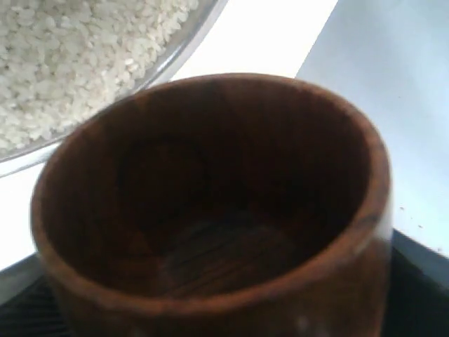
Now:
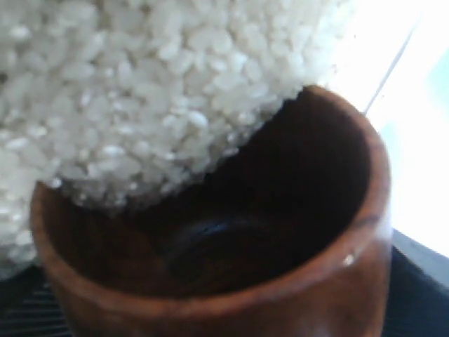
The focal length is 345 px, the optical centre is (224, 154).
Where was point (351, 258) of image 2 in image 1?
moved
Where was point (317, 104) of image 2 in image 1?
on the gripper
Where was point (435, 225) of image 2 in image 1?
[417, 98]
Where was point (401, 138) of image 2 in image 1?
[378, 12]
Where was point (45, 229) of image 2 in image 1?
on the gripper
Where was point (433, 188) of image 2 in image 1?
[413, 59]
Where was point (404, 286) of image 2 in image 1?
on the gripper
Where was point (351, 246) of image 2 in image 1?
moved
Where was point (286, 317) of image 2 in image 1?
on the gripper
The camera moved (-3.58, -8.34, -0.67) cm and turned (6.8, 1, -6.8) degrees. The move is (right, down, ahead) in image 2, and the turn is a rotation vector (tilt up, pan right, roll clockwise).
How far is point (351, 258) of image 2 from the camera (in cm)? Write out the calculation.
Same point in image 1: it moved, so can't triangulate
Depth by eye: about 5.8 cm
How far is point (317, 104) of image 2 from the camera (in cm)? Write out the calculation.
Same point in image 1: it moves with the camera, so can't triangulate
Depth by eye: about 9.0 cm
